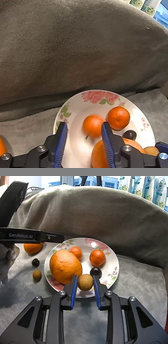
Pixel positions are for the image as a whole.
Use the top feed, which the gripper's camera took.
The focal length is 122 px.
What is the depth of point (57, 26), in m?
0.101
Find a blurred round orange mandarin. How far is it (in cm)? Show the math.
Pixel: (93, 126)
Edge pixels: (90, 136), (95, 114)
Size in the image = sqrt((95 - 90)^2 + (136 - 114)^2) = 23 px
Physical size: about 3.4 cm
Distance = focal length * physical size / size in the image = 122 * 3.4 / 23 = 18.0 cm
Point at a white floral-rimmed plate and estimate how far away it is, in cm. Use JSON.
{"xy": [79, 160], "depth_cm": 15.0}
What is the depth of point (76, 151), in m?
0.161
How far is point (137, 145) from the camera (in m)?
0.126
